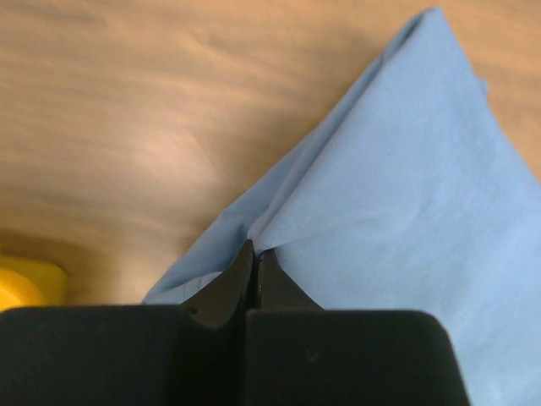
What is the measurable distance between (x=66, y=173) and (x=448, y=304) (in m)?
0.24

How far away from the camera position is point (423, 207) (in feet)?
0.63

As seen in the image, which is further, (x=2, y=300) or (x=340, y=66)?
(x=340, y=66)

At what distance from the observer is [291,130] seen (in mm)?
197

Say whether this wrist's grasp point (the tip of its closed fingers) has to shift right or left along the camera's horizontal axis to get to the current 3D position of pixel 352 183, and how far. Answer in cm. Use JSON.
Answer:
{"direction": "right", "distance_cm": 4.9}

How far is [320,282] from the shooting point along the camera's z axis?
0.599ft

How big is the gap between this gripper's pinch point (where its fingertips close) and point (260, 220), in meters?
0.02

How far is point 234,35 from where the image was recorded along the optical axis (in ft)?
0.61

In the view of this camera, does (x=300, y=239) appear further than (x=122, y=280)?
No

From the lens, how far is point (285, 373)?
0.03 meters

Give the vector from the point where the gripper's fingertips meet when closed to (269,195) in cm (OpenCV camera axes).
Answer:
(0.4, -2.5, 3.5)

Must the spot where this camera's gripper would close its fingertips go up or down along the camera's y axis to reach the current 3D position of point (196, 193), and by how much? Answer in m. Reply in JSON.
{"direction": "up", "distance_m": 0.027}

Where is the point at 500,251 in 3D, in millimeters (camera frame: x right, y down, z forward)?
(143, 28, 205)

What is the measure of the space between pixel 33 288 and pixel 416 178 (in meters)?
0.20

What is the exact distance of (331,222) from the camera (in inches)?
6.89

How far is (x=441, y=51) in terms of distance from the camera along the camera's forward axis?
0.593 feet

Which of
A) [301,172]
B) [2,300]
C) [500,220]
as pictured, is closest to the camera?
[2,300]

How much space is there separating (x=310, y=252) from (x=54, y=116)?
160 mm

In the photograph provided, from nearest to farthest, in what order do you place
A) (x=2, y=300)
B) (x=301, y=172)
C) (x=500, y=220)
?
(x=2, y=300) → (x=301, y=172) → (x=500, y=220)

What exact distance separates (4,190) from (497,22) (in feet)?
1.01

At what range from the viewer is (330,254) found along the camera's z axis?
182mm

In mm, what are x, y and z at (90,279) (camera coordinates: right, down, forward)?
(-110, 43, 197)

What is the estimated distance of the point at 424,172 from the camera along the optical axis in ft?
0.62

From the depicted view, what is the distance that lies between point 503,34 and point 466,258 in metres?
0.14

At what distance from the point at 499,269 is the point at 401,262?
0.223 ft

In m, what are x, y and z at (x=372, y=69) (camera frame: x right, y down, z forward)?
(0.056, -0.077, 0.184)
